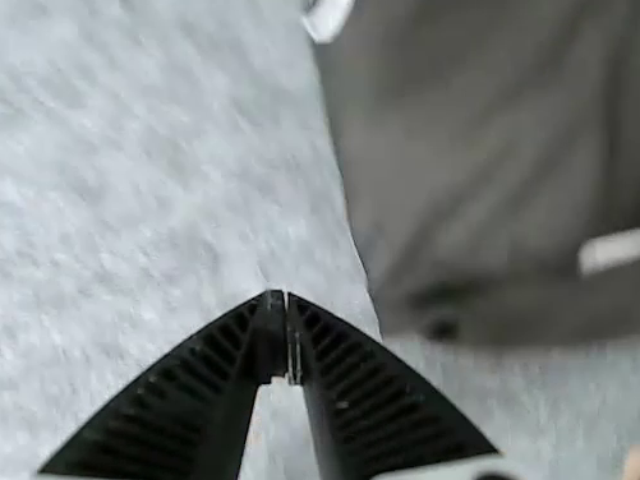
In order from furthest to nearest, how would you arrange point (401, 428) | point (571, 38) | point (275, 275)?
point (275, 275) > point (571, 38) > point (401, 428)

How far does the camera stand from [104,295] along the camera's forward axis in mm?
231

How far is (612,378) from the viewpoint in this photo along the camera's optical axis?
0.25 m

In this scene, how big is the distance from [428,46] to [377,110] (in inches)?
1.06

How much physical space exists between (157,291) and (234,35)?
104 mm

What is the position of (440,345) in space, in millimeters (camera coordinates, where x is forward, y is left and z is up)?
(244, -50, -44)

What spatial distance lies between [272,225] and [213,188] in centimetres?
2.6

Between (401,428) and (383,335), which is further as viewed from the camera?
(383,335)

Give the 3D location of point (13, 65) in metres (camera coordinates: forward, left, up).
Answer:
(0.194, 0.104, 0.059)

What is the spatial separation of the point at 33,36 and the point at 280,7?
0.273 feet

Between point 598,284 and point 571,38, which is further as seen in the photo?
point 598,284

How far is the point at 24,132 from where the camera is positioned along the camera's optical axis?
0.666 ft

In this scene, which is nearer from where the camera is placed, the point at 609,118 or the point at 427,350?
the point at 609,118

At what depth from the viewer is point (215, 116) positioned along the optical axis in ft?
0.66

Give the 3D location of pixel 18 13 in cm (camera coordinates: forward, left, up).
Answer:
(18.7, 10.0, 7.5)

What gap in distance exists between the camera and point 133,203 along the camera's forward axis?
0.21 meters

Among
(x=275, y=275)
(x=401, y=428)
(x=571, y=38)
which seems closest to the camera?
(x=401, y=428)

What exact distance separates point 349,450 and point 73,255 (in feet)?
0.56

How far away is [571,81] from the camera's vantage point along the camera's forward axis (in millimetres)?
200

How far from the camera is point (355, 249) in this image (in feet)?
0.74

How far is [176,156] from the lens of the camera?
208 mm

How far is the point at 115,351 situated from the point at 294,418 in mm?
81

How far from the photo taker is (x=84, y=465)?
0.08m
